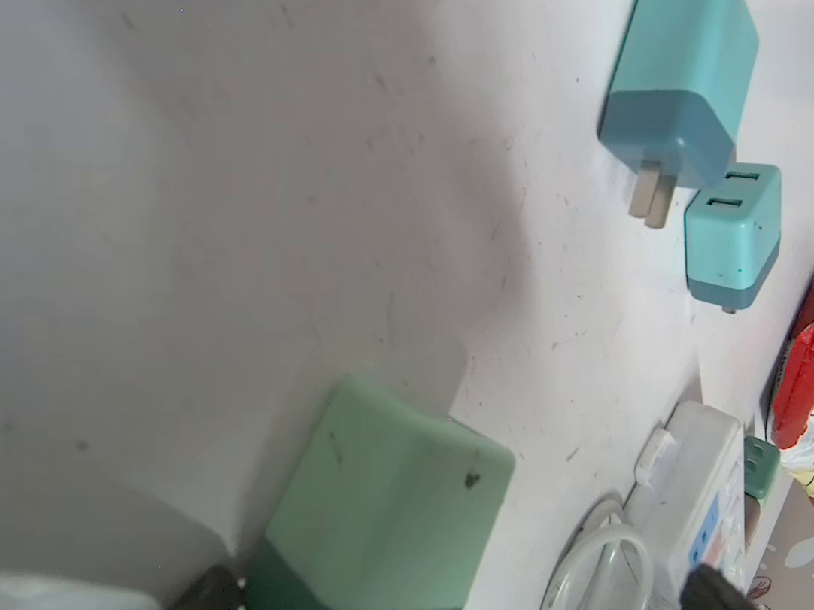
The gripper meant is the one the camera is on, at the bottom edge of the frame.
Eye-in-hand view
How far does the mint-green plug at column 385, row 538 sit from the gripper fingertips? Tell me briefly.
It measures 1.8 cm.
